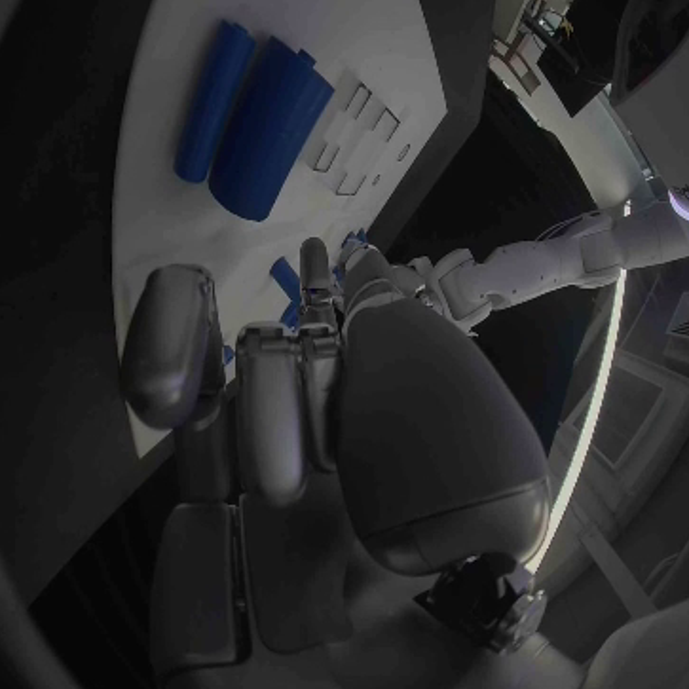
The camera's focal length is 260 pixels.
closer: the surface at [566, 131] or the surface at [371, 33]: the surface at [371, 33]
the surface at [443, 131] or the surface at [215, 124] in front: the surface at [215, 124]
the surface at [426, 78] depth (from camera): 187 mm
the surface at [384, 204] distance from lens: 379 mm
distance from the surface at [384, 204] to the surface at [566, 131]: 3358 mm
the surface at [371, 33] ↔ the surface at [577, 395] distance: 3322 mm
